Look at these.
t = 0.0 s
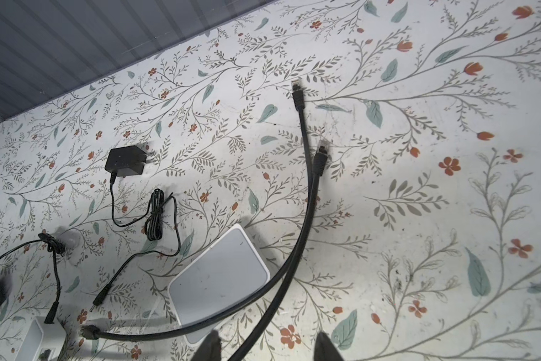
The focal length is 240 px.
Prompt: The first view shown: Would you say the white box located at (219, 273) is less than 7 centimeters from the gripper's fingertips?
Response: No.

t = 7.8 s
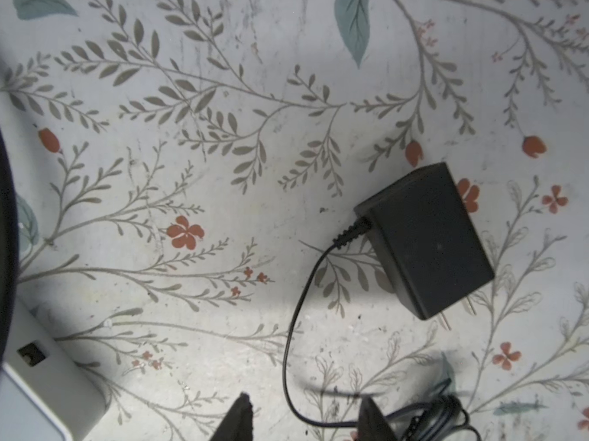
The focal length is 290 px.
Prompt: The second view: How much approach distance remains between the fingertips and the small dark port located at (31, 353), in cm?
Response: 2.9 centimeters.

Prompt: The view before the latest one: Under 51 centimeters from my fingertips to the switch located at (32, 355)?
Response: Yes.

